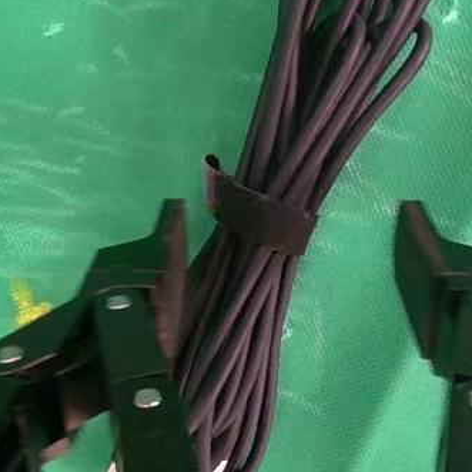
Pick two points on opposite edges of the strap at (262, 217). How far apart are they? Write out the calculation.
Physical size ≈ 2.9 cm
Edges: (206, 185), (306, 242)
Size in pixels = √((306 - 206)² + (242 - 185)²) = 115 px
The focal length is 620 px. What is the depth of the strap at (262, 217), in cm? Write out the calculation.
Depth = focal length · physical size / size in pixels = 620 · 2.9 / 115 = 15.6 cm
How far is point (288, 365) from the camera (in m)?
0.18
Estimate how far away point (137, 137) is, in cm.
17.2
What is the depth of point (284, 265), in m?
0.16
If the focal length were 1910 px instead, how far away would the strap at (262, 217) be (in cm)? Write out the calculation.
Depth = focal length · physical size / size in pixels = 1910 · 2.9 / 115 = 48.2 cm
